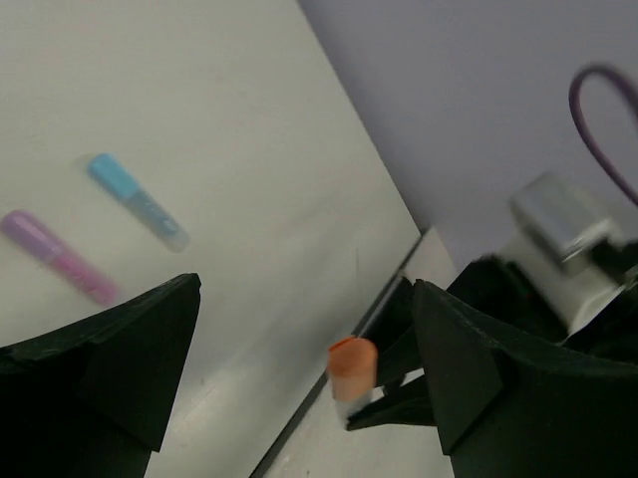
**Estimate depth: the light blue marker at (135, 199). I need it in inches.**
14.8 inches

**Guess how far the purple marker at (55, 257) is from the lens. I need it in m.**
0.313 meters

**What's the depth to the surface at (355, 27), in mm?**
723 millimeters

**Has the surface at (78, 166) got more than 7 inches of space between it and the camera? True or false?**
True

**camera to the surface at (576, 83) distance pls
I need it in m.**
0.596 meters

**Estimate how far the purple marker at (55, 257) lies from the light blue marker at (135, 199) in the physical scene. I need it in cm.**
9.0 centimeters

